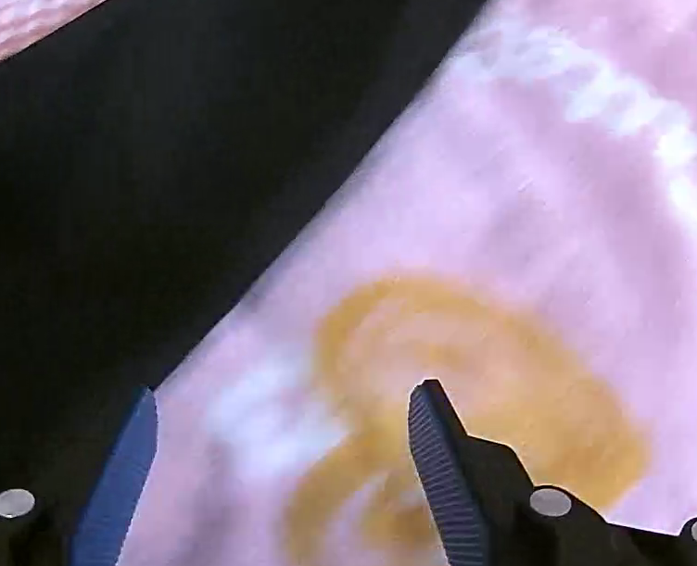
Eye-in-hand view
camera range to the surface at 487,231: 202 mm
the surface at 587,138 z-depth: 218 mm
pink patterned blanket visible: yes
